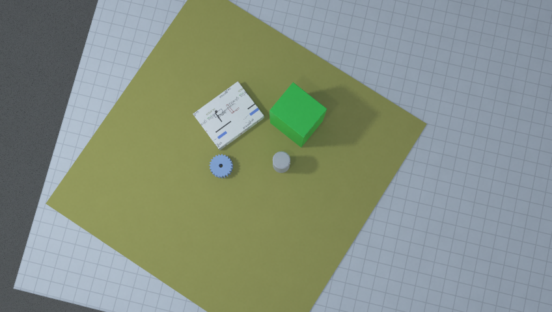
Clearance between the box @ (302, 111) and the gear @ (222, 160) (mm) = 87 millimetres
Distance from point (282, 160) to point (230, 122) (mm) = 113 millimetres
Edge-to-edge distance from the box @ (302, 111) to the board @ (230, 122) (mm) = 13 millimetres
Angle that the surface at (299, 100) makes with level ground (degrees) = 0°
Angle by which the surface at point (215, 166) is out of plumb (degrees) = 89°
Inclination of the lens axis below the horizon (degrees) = 82°
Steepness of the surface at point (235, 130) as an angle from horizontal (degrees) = 1°
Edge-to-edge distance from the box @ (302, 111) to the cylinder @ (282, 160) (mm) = 28 millimetres
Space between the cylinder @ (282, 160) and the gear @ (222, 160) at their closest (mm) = 63 millimetres
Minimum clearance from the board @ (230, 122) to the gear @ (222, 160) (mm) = 9 millimetres
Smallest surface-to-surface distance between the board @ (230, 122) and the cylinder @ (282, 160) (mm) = 64 millimetres
